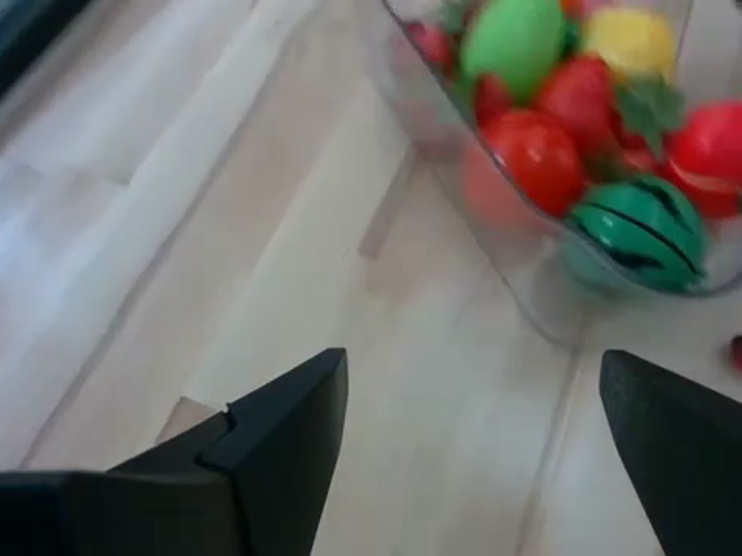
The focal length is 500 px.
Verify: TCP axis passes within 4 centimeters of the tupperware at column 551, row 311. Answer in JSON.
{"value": false}

